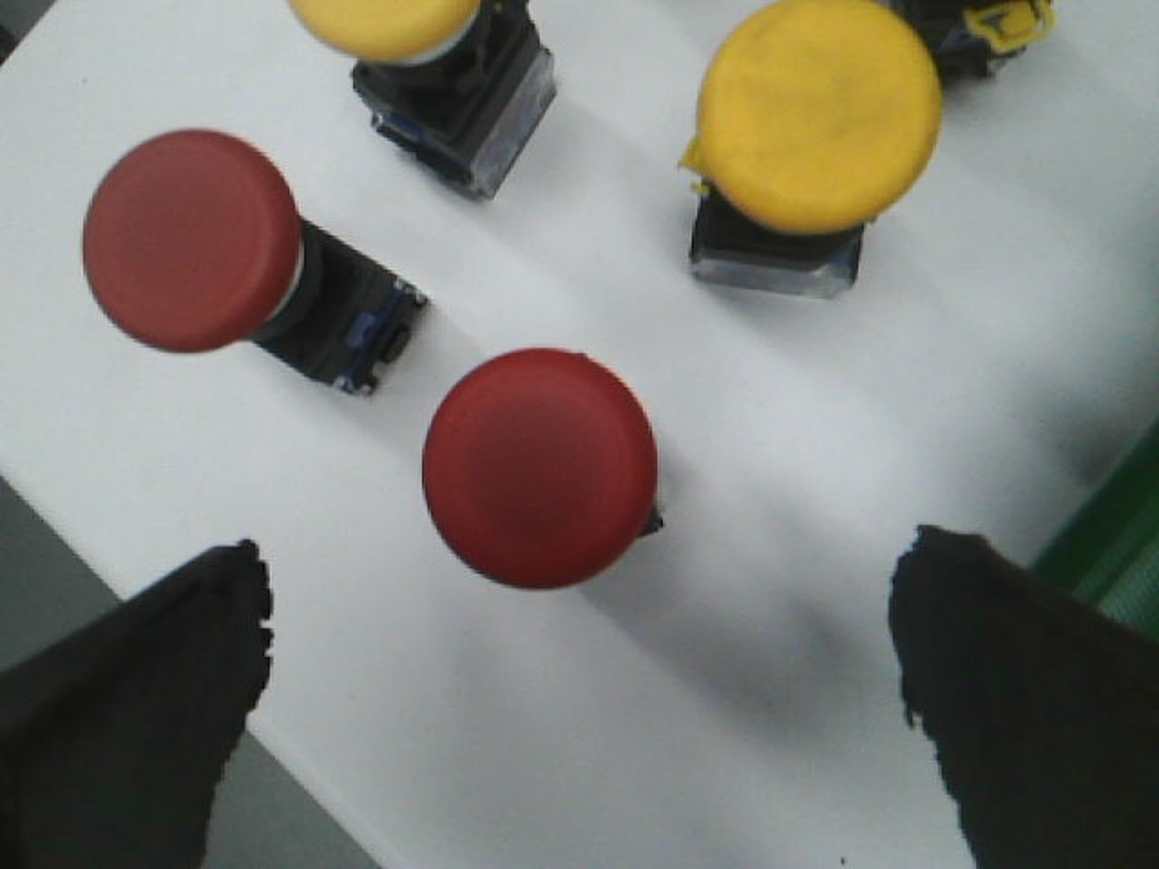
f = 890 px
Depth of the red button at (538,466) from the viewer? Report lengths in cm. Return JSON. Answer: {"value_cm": 13.9}
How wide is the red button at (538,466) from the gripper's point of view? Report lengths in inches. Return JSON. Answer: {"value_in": 1.5}
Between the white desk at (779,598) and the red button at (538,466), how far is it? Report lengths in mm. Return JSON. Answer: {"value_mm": 90}
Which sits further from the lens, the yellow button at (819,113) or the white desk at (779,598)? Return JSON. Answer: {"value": "white desk"}
